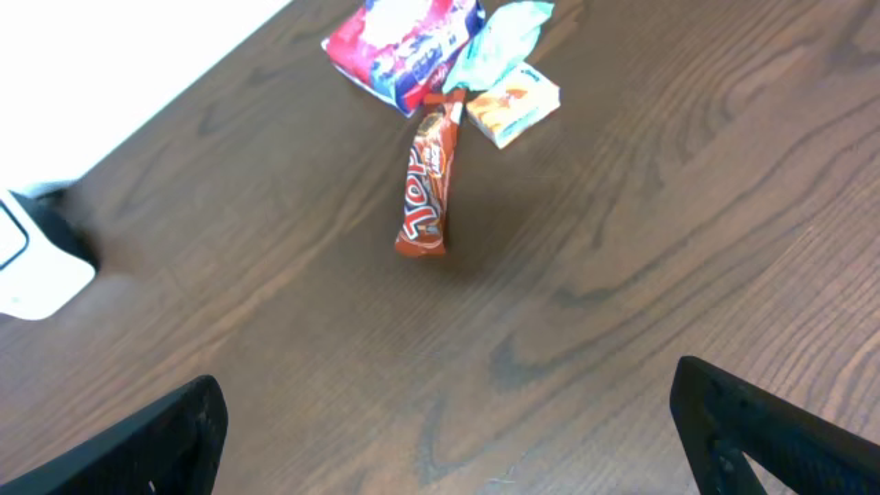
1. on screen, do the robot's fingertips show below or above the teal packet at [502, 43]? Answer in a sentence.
In the picture, the robot's fingertips are below the teal packet at [502, 43].
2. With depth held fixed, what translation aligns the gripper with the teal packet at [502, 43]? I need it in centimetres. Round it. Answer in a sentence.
Getting the TCP in line with the teal packet at [502, 43] takes 6 centimetres to the right and 7 centimetres up.
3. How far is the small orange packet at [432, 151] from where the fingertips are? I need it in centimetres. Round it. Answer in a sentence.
From the fingertips, the distance to the small orange packet at [432, 151] comes to 35 centimetres.
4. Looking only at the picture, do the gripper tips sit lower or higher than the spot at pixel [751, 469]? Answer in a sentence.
The gripper tips are higher in the picture.
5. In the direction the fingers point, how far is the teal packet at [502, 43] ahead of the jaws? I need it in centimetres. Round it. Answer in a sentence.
In the pointing direction, the distance still to close between the jaws and the teal packet at [502, 43] is 39 centimetres.
